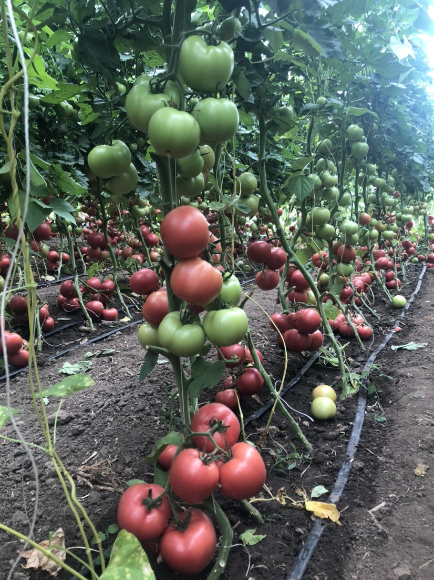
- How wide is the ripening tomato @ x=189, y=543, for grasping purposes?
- Roughly 3.4 in.
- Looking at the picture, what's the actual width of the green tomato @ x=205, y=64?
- Roughly 2.7 in.
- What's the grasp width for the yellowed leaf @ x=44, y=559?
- Roughly 1.9 in.
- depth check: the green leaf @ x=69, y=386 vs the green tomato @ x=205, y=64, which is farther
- The green leaf.
